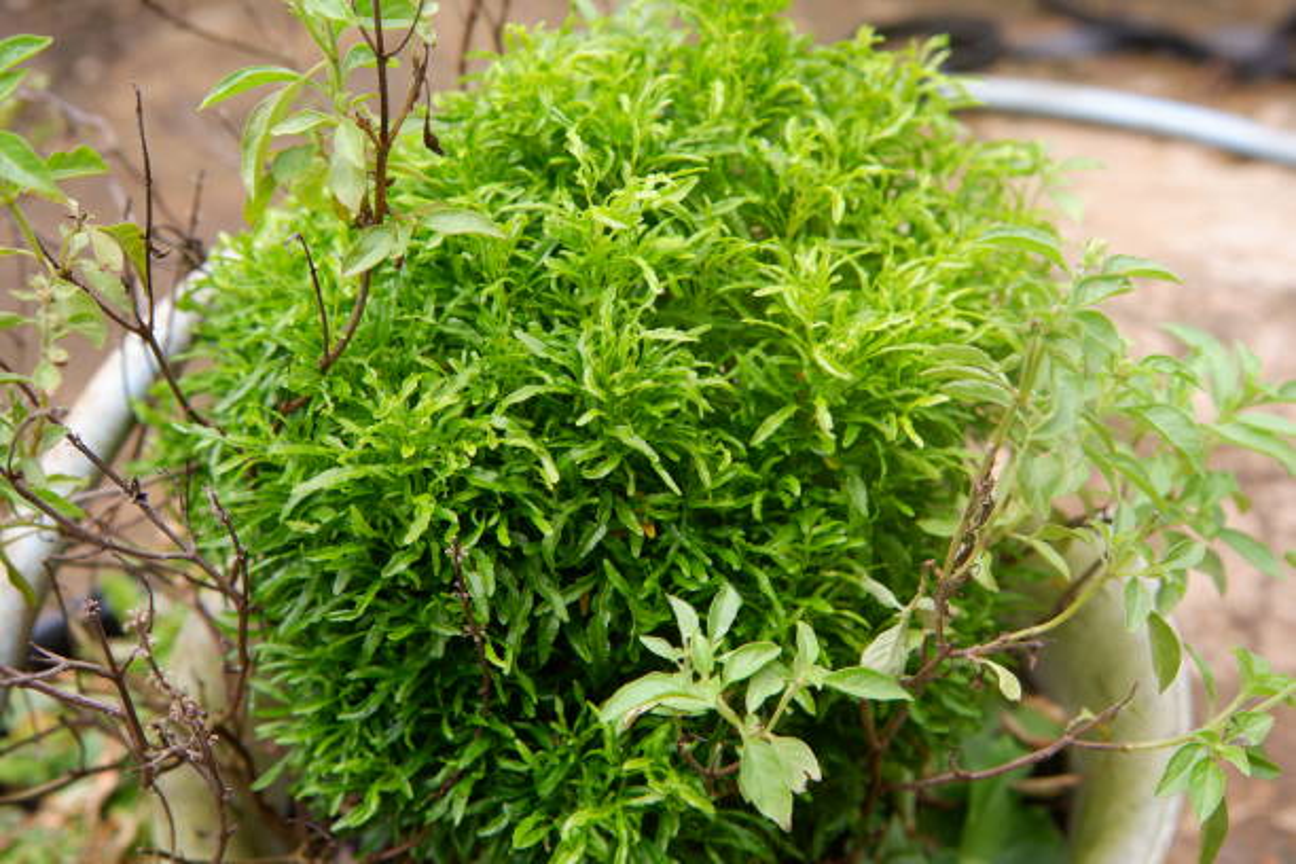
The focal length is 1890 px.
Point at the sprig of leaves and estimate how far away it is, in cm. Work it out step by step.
Pixel: (761, 680)
Endpoints: (640, 640), (907, 699)
Apparent span = sqrt((907 - 640)^2 + (699 - 640)^2) = 273 px
Actual span ≈ 8.7 cm
Distance = focal length * actual span / apparent span = 1890 * 8.7 / 273 = 60.2 cm
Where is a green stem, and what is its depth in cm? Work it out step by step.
Pixel: (1197, 731)
Endpoints: (1081, 746), (1294, 693)
Apparent span = sqrt((1294 - 1081)^2 + (746 - 693)^2) = 219 px
Actual span ≈ 7.6 cm
Distance = focal length * actual span / apparent span = 1890 * 7.6 / 219 = 65.6 cm
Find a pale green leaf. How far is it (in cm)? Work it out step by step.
Pixel: (246, 83)
Endpoints: (200, 104), (295, 70)
Apparent span = sqrt((295 - 200)^2 + (104 - 70)^2) = 101 px
Actual span ≈ 3.3 cm
Distance = focal length * actual span / apparent span = 1890 * 3.3 / 101 = 61.8 cm
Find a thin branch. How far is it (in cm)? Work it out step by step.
Pixel: (1026, 757)
Endpoints: (894, 788), (1134, 695)
Apparent span = sqrt((1134 - 894)^2 + (788 - 695)^2) = 257 px
Actual span ≈ 9.2 cm
Distance = focal length * actual span / apparent span = 1890 * 9.2 / 257 = 67.7 cm
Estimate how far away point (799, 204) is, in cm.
70.5
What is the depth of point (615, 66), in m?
0.72
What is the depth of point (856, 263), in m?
0.71
